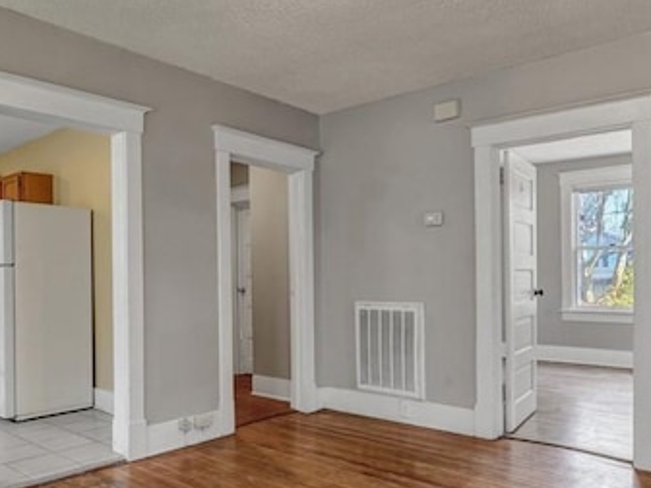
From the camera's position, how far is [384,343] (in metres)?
4.42

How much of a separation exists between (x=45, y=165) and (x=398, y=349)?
3718 mm

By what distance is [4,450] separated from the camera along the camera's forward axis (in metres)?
3.34

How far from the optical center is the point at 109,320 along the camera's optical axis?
454cm

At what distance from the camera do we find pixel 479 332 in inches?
155

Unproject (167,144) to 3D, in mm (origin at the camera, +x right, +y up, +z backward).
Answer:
(-1062, 653, -3608)

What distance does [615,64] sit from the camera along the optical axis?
140 inches

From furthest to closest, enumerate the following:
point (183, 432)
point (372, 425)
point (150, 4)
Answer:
point (372, 425), point (183, 432), point (150, 4)

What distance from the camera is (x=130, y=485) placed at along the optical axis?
2.84 m

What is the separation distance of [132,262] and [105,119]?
0.88 meters

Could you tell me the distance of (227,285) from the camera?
3907 mm

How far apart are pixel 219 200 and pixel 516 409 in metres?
2.65

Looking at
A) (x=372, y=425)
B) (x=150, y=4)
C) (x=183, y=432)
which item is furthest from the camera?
(x=372, y=425)

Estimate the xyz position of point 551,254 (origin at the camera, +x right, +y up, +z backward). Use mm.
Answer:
(3007, -175, -7823)

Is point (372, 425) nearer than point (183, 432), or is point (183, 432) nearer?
point (183, 432)

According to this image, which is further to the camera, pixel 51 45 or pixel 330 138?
pixel 330 138

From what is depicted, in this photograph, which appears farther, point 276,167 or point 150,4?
point 276,167

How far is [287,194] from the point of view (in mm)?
5145

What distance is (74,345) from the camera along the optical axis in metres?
4.45

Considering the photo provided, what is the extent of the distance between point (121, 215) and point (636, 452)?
3.37 metres

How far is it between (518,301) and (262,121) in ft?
7.73

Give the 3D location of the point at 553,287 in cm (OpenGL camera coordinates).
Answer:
(304, -62, -780)

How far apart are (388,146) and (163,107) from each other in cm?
179
